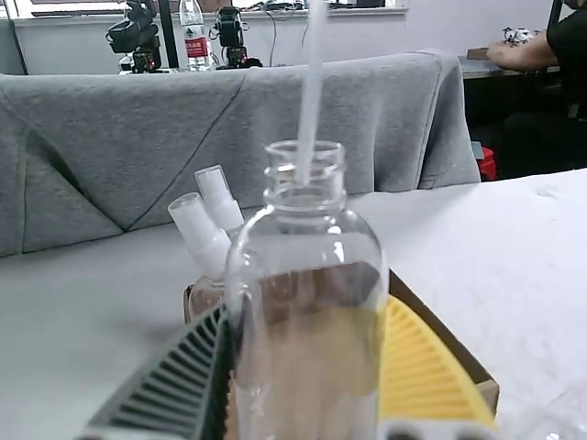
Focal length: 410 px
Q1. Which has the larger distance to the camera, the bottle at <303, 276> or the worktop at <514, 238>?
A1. The worktop is the more distant one.

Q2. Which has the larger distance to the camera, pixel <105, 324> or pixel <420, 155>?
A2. Pixel <420, 155> is the more distant one.

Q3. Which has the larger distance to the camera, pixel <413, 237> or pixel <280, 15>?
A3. Pixel <280, 15> is the more distant one.

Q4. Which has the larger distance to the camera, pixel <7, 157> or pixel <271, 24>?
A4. Pixel <271, 24> is the more distant one.

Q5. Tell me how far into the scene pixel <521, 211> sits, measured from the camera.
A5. It's 43.7 cm away.

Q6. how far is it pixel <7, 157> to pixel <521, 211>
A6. About 48.1 cm.

